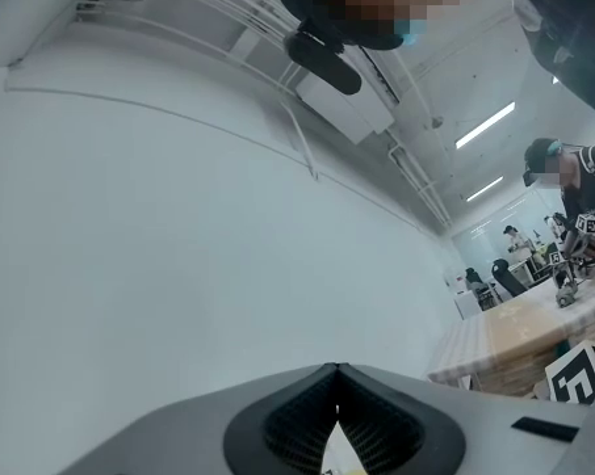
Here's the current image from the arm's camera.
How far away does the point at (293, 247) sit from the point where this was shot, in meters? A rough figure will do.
Its depth is about 0.79 m.
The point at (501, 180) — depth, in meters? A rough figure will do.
It's 4.41 m away.
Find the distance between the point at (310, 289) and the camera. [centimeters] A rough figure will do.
71 cm.
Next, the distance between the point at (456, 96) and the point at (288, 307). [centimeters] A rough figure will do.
I get 361 cm.
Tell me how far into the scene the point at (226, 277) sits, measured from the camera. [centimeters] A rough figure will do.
The point at (226, 277) sits about 55 cm away.
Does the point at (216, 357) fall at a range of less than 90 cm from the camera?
Yep.
